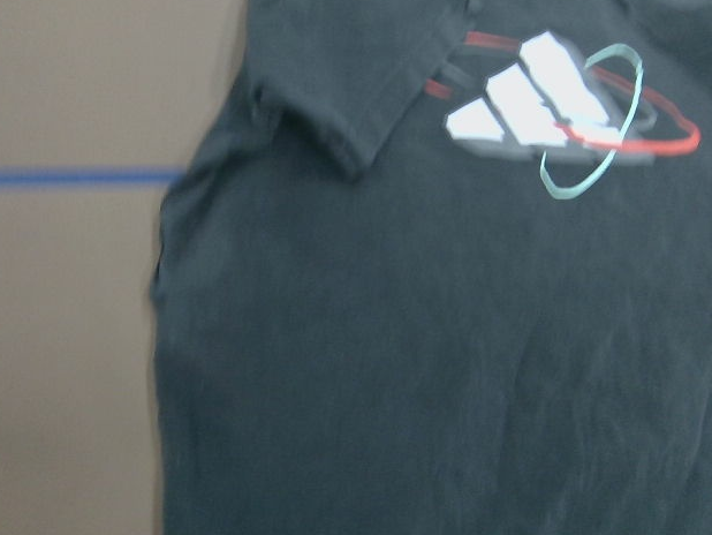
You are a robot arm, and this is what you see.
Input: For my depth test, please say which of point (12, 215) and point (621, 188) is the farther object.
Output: point (621, 188)
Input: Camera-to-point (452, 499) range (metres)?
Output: 0.274
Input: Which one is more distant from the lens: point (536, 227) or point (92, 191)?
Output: point (536, 227)
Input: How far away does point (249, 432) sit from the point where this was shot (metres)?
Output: 0.258
